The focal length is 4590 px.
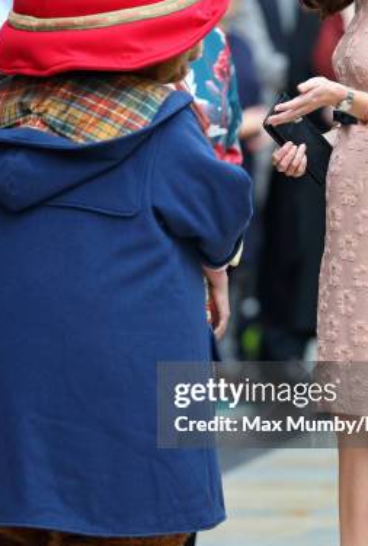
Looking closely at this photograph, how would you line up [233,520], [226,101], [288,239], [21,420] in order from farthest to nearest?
[288,239] > [233,520] > [226,101] > [21,420]

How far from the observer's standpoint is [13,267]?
10.5 meters

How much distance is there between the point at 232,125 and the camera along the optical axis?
43.3 feet

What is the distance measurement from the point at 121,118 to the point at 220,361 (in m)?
2.79

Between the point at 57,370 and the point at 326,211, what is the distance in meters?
1.38

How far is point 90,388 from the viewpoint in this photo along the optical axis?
406 inches

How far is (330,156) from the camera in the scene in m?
11.5

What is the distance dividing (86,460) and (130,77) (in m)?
0.94

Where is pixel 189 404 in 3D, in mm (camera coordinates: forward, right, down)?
(10486, 13, 299)

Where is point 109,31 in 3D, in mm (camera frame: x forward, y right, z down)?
(10406, -168, -548)

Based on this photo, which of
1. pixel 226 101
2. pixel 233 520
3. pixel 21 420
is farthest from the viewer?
pixel 233 520

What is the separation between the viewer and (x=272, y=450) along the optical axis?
20594 mm

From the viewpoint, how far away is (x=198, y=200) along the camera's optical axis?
10421 millimetres

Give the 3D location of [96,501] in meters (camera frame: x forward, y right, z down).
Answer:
(10.23, -0.19, 0.51)

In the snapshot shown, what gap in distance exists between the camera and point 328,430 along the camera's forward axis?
11.8 m

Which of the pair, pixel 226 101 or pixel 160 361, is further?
pixel 226 101

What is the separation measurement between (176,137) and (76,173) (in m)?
0.25

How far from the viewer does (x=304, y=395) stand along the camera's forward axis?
11741 mm

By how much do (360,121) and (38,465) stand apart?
1.34 meters

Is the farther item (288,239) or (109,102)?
(288,239)

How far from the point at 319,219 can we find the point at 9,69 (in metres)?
13.2

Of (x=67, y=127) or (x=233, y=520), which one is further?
(x=233, y=520)

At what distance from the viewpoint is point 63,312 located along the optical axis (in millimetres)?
10355
